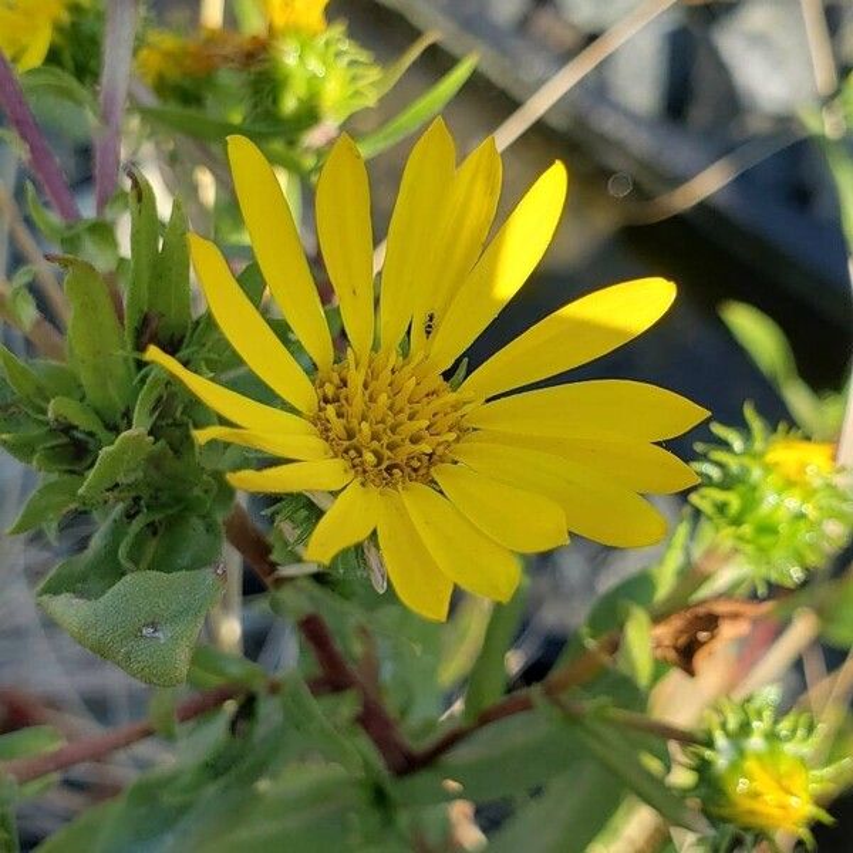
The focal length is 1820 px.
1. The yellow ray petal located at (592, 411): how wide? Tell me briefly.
I'd put it at 4 mm.
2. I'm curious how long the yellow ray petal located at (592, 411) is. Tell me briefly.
Best guess, 18 mm.
